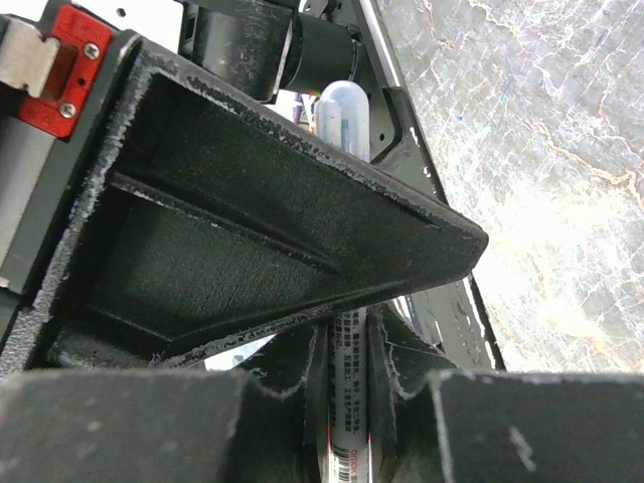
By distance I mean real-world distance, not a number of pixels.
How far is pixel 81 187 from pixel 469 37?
0.921ft

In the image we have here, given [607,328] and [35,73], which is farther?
[607,328]

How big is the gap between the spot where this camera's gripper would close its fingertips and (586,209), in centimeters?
15.5

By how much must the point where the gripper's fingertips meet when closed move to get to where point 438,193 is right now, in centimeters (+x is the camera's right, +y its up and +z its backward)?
(7.5, 5.2, -16.3)

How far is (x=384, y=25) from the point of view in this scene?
35.8 cm

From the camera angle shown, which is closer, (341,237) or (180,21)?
(341,237)

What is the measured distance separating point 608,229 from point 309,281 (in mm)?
191

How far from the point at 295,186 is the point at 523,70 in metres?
0.225

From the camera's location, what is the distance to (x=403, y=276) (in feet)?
0.335

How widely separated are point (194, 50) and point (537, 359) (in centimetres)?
29.4

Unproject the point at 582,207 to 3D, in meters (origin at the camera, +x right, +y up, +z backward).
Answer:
(0.142, 0.018, -0.225)

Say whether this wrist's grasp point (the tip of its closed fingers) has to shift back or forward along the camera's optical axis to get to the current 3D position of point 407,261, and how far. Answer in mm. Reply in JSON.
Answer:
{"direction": "back", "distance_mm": 48}

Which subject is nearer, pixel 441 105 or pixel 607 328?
pixel 607 328

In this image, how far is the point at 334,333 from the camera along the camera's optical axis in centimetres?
10.5

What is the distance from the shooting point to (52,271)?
0.082 m

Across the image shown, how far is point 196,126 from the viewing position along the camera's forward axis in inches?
3.32

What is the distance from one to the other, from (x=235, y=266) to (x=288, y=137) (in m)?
0.029

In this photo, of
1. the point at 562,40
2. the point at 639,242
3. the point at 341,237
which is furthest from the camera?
the point at 562,40

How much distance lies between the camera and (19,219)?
3.07 inches

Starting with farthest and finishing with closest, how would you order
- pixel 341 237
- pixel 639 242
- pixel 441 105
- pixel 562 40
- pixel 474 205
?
1. pixel 441 105
2. pixel 474 205
3. pixel 562 40
4. pixel 639 242
5. pixel 341 237

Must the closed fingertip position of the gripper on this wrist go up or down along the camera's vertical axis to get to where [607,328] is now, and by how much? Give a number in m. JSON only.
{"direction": "down", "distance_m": 0.029}

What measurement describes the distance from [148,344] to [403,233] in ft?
0.198

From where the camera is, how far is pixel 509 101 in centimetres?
26.0

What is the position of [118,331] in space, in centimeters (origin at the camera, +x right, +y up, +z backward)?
(-4.2, -1.9, -9.4)

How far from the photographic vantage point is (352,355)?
0.331ft

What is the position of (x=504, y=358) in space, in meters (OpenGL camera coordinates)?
(0.117, -0.075, -0.269)

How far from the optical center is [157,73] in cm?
7.5
